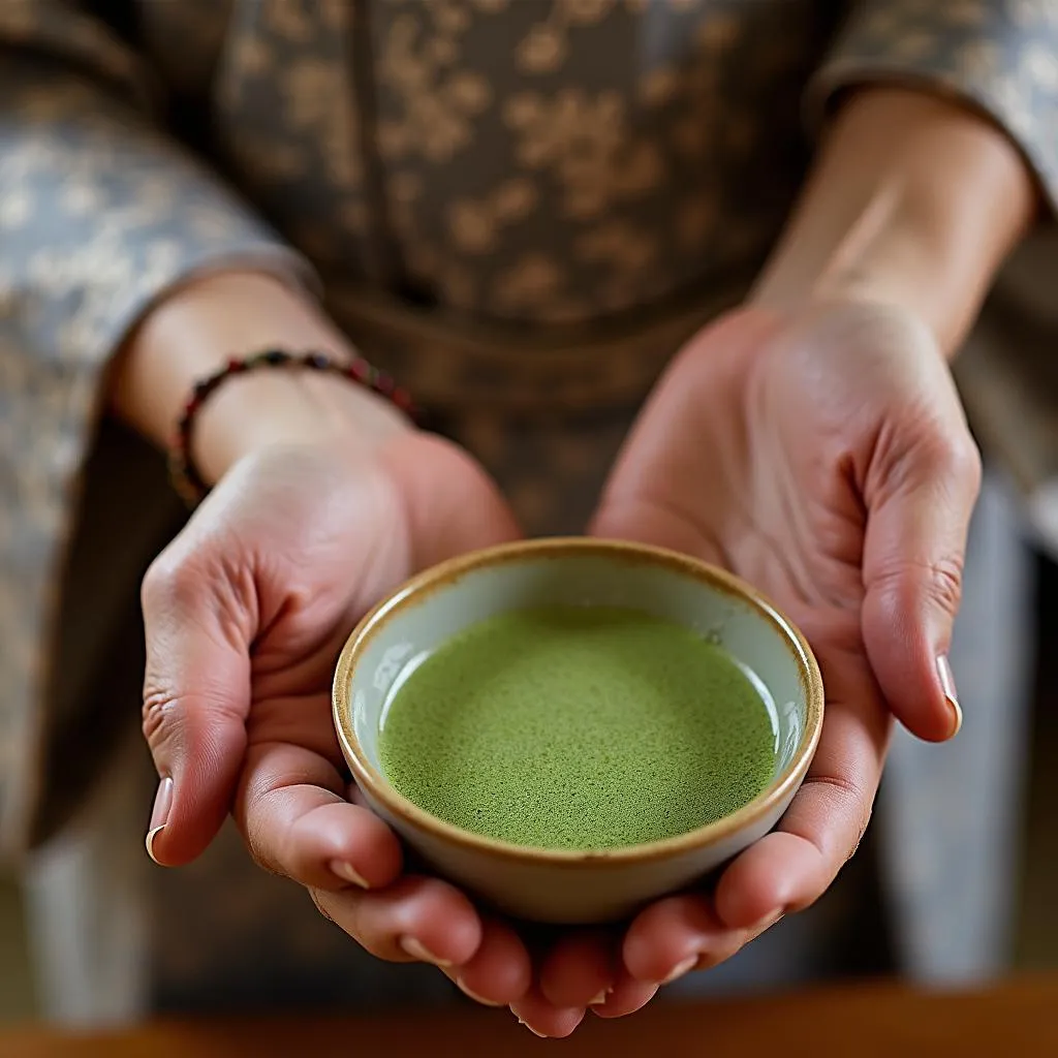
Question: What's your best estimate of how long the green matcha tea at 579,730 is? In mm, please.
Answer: About 93mm

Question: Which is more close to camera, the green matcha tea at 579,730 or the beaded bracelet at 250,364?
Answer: The green matcha tea

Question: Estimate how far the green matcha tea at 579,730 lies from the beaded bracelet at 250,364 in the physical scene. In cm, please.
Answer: About 15.1cm

